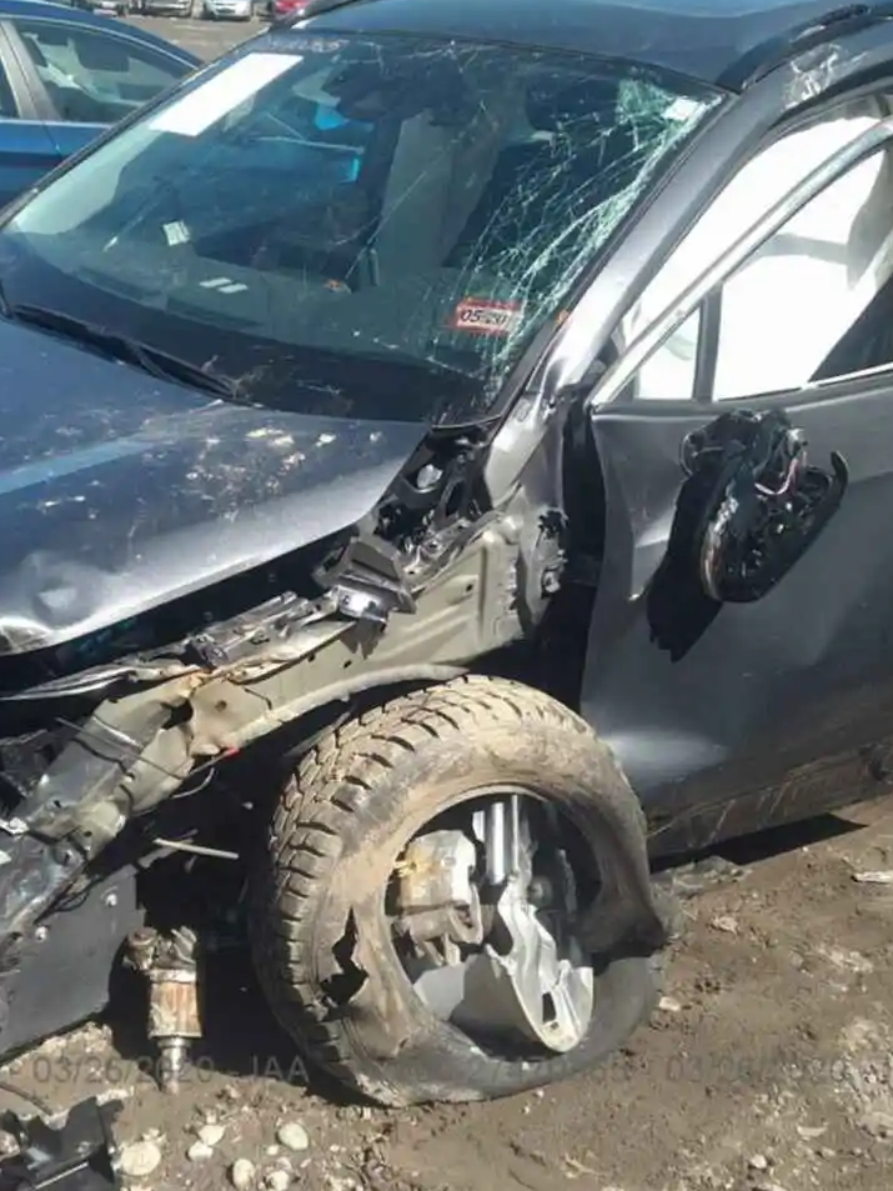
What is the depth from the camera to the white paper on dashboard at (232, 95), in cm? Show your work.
Opposite edges: (161, 132), (288, 54)
True size across the view ~ 35.6 cm
Size in the image = sqrt((288 - 161)**2 + (132 - 54)**2) = 149 px
Focal length ~ 1760 px
Distance from the camera = focal length * true size / size in the image = 1760 * 35.6 / 149 = 420.5 cm
